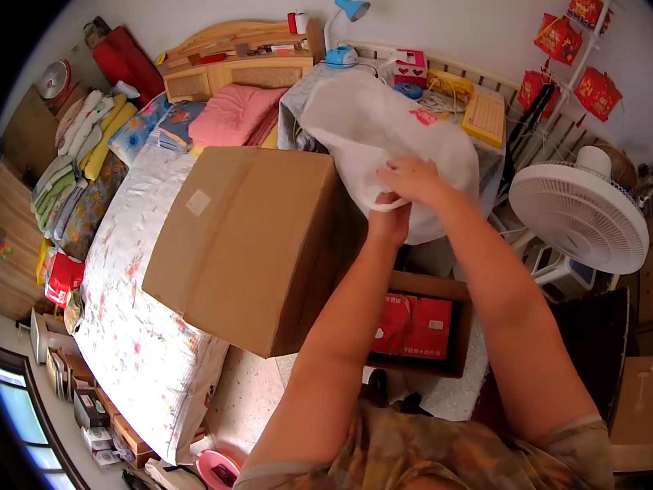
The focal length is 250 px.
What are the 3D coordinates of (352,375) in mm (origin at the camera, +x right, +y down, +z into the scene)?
(27, 149, 260)

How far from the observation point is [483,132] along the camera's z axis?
0.62 meters

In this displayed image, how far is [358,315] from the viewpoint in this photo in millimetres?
298

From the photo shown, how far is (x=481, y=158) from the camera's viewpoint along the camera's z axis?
67.0cm

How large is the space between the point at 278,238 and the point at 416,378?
3.382 ft

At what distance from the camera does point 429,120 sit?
44.7 cm

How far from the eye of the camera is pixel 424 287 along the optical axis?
3.170 ft

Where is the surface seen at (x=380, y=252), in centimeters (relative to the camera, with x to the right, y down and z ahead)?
(7.4, 1.0, 34.4)

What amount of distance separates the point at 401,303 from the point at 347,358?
2.533ft

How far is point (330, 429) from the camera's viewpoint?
0.18 m

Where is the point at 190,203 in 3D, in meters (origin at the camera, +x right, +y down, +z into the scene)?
(-0.380, -0.117, 0.616)

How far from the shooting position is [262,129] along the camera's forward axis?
1109 millimetres

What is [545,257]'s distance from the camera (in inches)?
36.07

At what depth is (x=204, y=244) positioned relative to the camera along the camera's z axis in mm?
539
